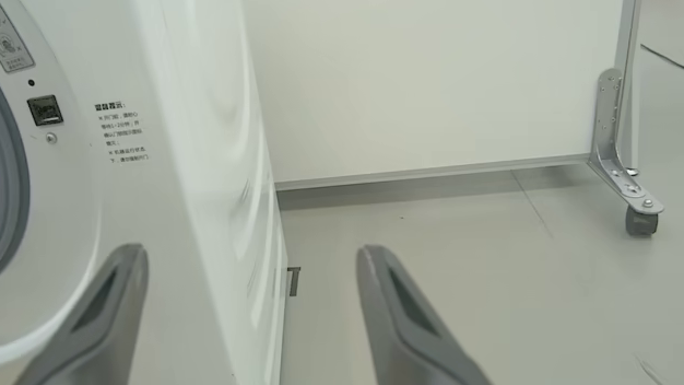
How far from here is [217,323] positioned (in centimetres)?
44.4

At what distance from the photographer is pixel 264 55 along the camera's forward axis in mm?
943

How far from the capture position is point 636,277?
0.887m

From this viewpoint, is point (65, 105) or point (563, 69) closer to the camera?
point (65, 105)

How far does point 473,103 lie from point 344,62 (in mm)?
237

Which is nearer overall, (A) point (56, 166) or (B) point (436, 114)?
(A) point (56, 166)

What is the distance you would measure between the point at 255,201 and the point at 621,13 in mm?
690

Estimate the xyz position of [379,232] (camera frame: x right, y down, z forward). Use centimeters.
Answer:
(6.6, 7.4, 104.9)

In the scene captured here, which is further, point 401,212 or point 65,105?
point 401,212

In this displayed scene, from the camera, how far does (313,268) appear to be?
37.95 inches

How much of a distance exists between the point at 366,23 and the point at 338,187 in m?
0.390

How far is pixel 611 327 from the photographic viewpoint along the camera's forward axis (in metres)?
0.794

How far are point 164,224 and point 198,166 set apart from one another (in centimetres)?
5.3

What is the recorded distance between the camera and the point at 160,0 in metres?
0.367

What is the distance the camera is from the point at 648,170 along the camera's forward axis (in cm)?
117.9

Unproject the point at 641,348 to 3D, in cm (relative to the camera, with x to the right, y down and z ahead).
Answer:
(37.7, 20.1, 75.3)

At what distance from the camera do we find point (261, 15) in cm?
91.4
